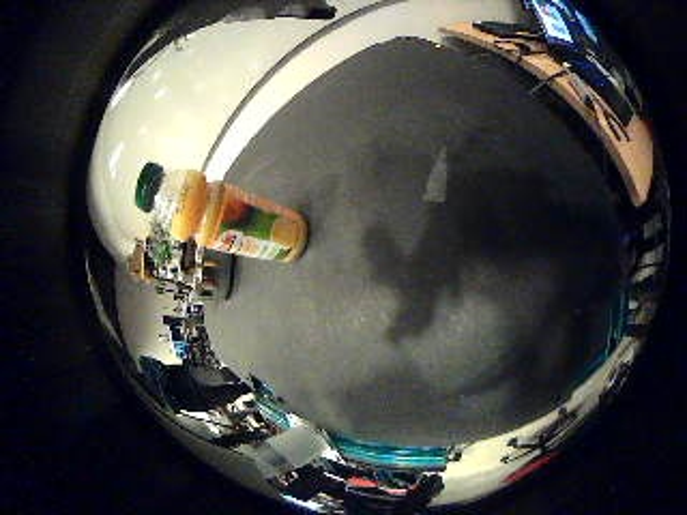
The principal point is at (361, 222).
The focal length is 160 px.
The spot at pixel (267, 95) is how far from the camera? [millimeters] Format: JSON
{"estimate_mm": 515}
From the camera, how far is the spot at pixel (344, 307)? [millimeters] Format: JSON
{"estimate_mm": 154}
I need to know which is nearer the camera, the spot at pixel (335, 271) or the spot at pixel (327, 80). Format: JSON
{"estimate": "spot at pixel (335, 271)"}
depth of the spot at pixel (275, 153) relative to the spot at pixel (327, 344), how much more
[millimeters] Format: JSON
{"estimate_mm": 229}
Camera-to-spot at pixel (393, 93) range? [millimeters] Format: JSON
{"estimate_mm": 242}
What's the distance between the spot at pixel (335, 271) and the spot at pixel (275, 153)? [millimeters] Format: JSON
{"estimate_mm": 370}
